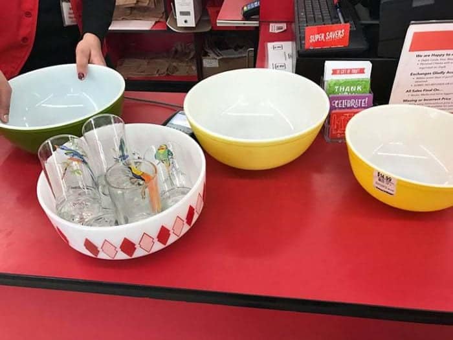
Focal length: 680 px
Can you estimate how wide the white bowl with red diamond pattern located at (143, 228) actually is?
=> 0.8 feet wide.
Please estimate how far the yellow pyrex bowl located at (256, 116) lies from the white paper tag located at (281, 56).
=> My estimate is 1.3 feet.
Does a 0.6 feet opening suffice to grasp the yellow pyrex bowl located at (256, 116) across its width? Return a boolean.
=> False
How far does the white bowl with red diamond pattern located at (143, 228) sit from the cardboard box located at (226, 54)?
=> Somewhere around 5.6 feet.
